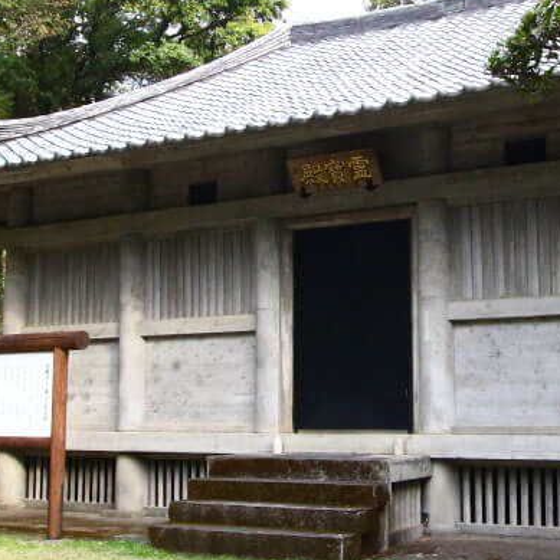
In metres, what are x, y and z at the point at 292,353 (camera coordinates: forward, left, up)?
(10.31, -0.15, -0.76)

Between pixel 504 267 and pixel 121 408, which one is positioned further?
pixel 121 408

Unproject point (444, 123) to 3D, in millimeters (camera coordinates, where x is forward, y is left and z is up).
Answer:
(9264, -1592, 1526)

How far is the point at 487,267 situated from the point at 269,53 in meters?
6.66

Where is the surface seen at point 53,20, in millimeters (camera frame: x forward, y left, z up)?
(20309, 4553, 5301)

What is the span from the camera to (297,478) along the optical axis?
29.4 feet

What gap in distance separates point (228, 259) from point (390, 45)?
4066 mm

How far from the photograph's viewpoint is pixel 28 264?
40.5 feet

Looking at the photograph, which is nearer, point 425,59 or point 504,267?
point 504,267

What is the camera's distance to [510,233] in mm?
8937

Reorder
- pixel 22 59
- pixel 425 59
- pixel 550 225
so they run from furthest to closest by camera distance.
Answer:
pixel 22 59
pixel 425 59
pixel 550 225

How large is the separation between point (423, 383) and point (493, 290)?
1.12 m

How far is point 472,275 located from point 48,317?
5.50 m

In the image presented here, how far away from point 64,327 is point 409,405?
14.7 ft

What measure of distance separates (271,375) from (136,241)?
2.34 meters

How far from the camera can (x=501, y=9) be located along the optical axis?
12698 millimetres

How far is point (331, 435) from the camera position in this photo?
978 cm

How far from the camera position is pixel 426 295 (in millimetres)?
9295

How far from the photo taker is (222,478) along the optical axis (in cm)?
930

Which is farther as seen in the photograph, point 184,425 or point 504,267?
point 184,425

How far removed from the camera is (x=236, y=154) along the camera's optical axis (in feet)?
35.2

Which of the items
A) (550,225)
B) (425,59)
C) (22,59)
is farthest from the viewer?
(22,59)

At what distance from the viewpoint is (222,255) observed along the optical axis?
10.8 meters
